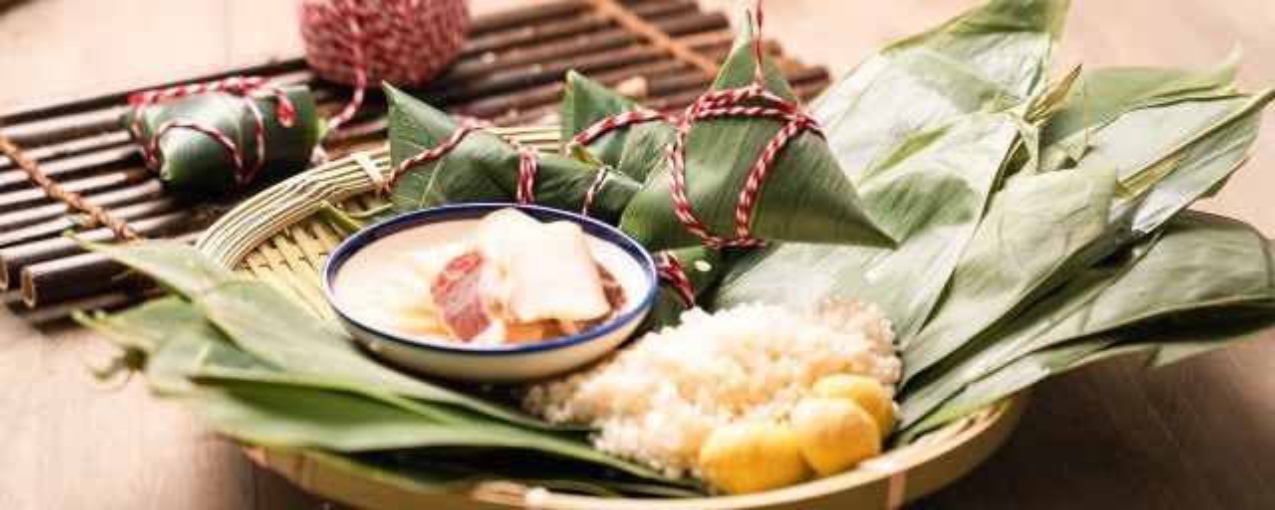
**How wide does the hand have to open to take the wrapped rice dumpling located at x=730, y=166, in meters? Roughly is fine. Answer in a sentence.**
In reality, the wrapped rice dumpling located at x=730, y=166 is 0.07m wide.

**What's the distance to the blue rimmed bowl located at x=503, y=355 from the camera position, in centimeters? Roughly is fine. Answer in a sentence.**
The blue rimmed bowl located at x=503, y=355 sits 75cm from the camera.

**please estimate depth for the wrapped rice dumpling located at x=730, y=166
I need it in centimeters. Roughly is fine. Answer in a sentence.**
The range from the camera to the wrapped rice dumpling located at x=730, y=166 is 83cm.

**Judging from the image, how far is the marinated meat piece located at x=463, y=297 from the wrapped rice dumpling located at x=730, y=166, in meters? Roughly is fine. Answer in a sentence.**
The segment joining the marinated meat piece located at x=463, y=297 and the wrapped rice dumpling located at x=730, y=166 has a length of 0.11m.

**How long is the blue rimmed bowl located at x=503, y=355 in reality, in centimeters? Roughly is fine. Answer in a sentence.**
The length of the blue rimmed bowl located at x=503, y=355 is about 12cm.

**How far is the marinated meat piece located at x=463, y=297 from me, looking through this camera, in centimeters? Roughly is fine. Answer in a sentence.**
From the viewpoint of this photo, the marinated meat piece located at x=463, y=297 is 78cm away.

